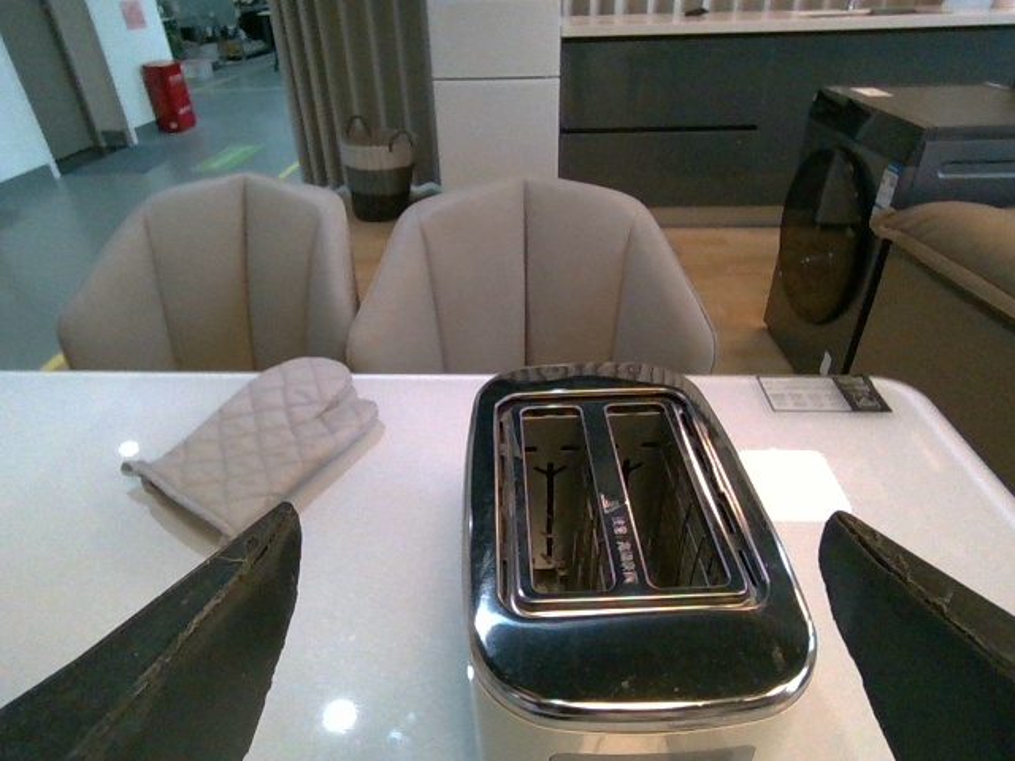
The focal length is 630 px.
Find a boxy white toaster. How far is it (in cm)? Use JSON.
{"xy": [635, 674], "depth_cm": 25.0}
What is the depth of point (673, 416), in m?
0.400
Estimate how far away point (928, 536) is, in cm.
56.1
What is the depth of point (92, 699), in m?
0.061
